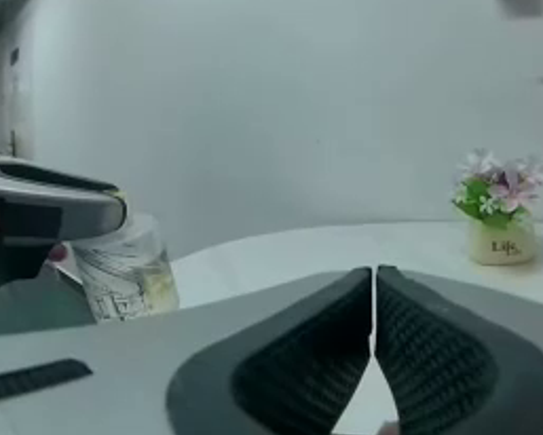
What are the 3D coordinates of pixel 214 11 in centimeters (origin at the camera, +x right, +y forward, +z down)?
(-22.4, 91.9, -63.6)

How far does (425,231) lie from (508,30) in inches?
18.91

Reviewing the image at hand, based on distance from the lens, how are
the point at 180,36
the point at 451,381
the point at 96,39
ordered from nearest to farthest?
the point at 451,381 → the point at 180,36 → the point at 96,39

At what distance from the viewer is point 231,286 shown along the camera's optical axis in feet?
1.990

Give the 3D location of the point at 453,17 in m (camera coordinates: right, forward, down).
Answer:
(0.375, 0.511, -0.417)

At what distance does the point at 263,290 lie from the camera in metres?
0.542

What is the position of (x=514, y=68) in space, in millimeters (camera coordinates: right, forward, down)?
(488, 472, -282)

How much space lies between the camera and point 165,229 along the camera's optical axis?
1363 millimetres

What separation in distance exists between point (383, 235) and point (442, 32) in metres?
0.476

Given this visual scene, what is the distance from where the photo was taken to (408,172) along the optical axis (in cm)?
69.3

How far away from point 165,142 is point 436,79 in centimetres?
98.7

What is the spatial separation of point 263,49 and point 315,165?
1.208ft

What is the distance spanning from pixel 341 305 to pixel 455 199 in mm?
460

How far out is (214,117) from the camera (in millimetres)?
1026

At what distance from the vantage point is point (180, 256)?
4.423 ft

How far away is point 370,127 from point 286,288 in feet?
1.386

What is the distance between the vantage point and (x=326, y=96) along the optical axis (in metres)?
0.763

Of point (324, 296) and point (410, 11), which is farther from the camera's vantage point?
point (410, 11)

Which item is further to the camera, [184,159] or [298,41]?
[184,159]

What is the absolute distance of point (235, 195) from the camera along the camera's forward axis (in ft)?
3.472

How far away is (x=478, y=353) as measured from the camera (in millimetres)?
67

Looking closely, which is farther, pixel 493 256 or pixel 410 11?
pixel 410 11

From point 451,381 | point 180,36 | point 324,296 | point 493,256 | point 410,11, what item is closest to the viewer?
point 451,381
